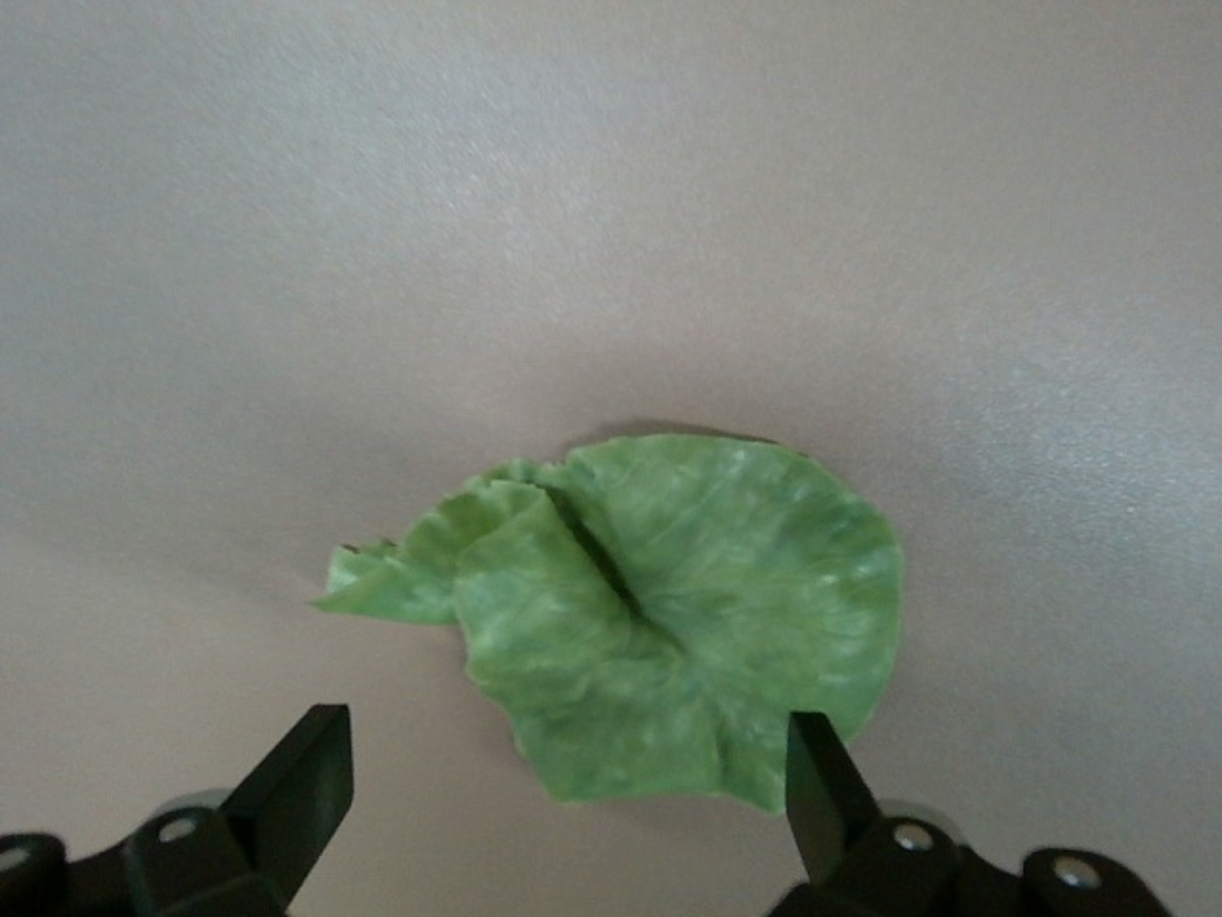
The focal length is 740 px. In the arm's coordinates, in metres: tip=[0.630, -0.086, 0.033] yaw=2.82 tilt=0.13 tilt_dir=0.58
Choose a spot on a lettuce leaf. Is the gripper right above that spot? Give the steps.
Lettuce leaf: pixel (650, 612)
Spot straight below the gripper: (585, 688)
Gap right in the image ≈ 0.017 m
Gap up in the image ≈ 0.019 m
Image right, in the arm's axes = (cos(yaw), sin(yaw)) = (cos(2.82), sin(2.82)) = (-0.949, 0.316)
Image up, in the arm's axes = (-sin(yaw), cos(yaw)) = (-0.316, -0.949)
Move = gap right * image right + gap up * image up = 0.017 * (-0.949, 0.316) + 0.019 * (-0.316, -0.949) = (-0.022, -0.013) m
Goal = tip + move = (0.630, -0.086) + (-0.022, -0.013) = (0.608, -0.099) m
Distance to move = sqrt((-0.022)^2 + (-0.013)^2) = 0.026 m
Lined up (within 0.02 m)? 0.026 >= 0.02, so no
